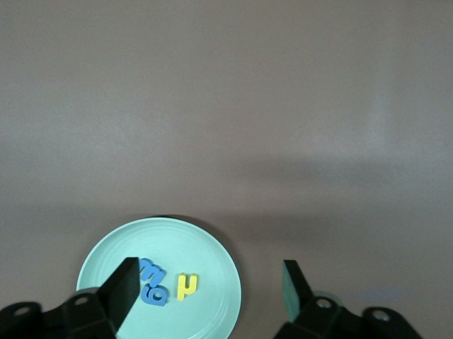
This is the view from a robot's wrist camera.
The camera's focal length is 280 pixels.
(1) Compute the distance along the gripper's forward axis from the finger tips to the round pale green plate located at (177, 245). Use inches.
Solution: 7.2 inches
(2) How far laterally do the gripper fingers have to travel to be aligned with the round pale green plate, in inches?
Solution: left: 2.2 inches
